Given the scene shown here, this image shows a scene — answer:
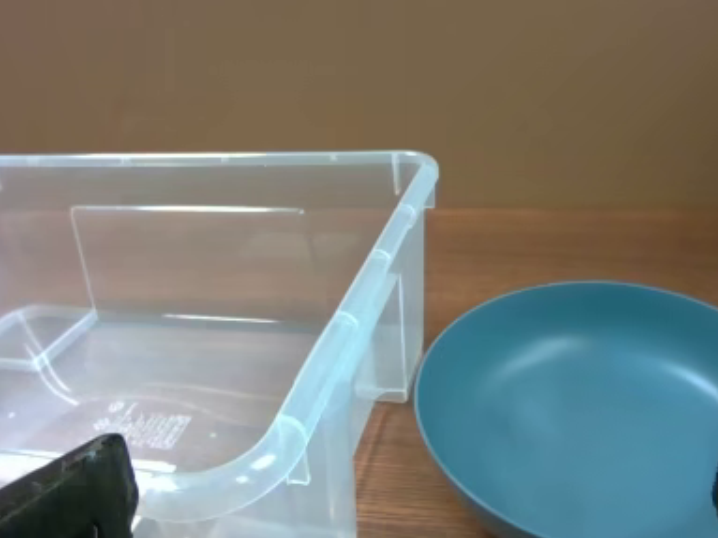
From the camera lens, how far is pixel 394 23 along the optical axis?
55.4cm

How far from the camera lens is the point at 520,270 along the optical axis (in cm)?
50.6

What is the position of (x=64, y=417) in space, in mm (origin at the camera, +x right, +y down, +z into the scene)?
(-187, 95, 425)

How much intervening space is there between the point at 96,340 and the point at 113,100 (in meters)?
0.30

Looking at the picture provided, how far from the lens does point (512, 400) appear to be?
0.37m

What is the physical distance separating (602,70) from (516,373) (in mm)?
310

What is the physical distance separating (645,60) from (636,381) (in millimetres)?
305

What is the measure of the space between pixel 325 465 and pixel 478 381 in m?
0.14

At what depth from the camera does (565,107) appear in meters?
0.55

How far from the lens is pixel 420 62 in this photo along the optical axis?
1.861ft

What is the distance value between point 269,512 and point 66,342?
34.7 centimetres

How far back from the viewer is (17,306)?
1.733ft

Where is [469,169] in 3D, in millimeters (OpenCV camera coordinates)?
(115, -102, 611)

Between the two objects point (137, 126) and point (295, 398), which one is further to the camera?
point (137, 126)

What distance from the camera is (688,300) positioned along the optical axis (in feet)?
1.16

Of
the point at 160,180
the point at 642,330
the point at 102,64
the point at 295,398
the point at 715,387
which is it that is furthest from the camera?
the point at 102,64

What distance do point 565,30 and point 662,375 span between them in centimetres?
31.9

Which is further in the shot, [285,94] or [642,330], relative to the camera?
[285,94]

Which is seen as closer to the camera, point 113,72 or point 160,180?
point 160,180

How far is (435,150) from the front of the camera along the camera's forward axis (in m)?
0.61

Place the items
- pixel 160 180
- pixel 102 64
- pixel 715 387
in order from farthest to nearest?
pixel 102 64 > pixel 160 180 > pixel 715 387

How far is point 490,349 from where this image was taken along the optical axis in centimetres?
37.8

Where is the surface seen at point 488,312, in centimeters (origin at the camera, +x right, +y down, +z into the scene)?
(8.3, 2.7, 37.9)
